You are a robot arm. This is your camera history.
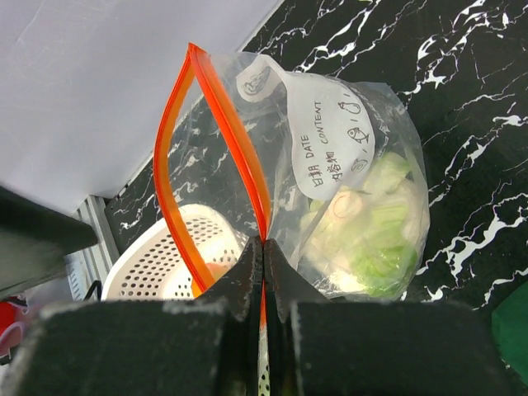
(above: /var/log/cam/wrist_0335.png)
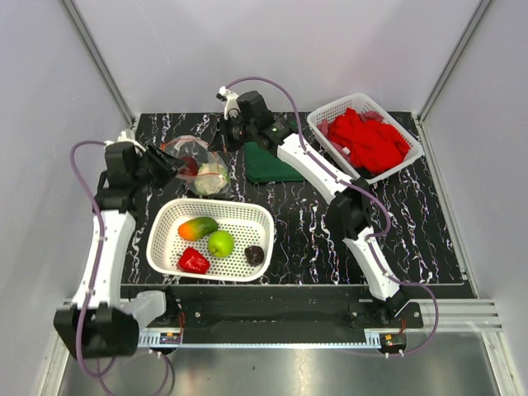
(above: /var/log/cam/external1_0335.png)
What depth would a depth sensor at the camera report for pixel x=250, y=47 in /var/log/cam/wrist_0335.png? Looking through the camera, pixel x=250, y=47 in /var/log/cam/wrist_0335.png is about 0.478 m away.
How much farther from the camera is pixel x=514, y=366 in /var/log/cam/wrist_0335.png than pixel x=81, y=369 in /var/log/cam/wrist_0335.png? The extra depth of pixel x=514, y=366 in /var/log/cam/wrist_0335.png over pixel x=81, y=369 in /var/log/cam/wrist_0335.png is 0.213 m.
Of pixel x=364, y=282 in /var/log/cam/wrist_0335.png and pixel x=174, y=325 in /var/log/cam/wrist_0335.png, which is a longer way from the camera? Between pixel x=174, y=325 in /var/log/cam/wrist_0335.png and pixel x=364, y=282 in /var/log/cam/wrist_0335.png, the one that lies farther from the camera is pixel x=364, y=282 in /var/log/cam/wrist_0335.png.
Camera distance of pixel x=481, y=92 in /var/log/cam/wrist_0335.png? Pixel x=481, y=92 in /var/log/cam/wrist_0335.png lies at roughly 0.307 m from the camera.
